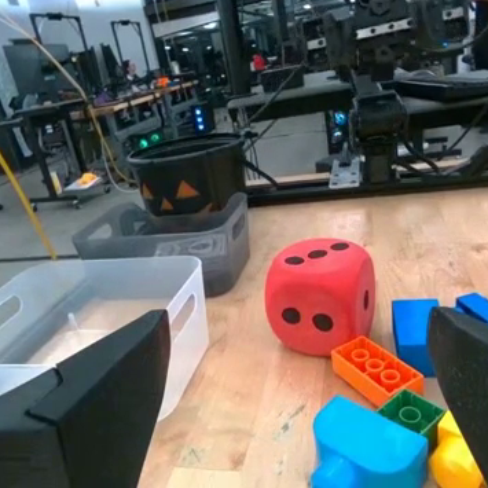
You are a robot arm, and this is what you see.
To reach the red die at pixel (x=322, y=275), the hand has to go right.
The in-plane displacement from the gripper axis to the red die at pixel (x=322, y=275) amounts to 4.3 centimetres to the right and 8.8 centimetres down.
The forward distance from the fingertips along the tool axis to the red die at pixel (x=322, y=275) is 22.7 centimetres.
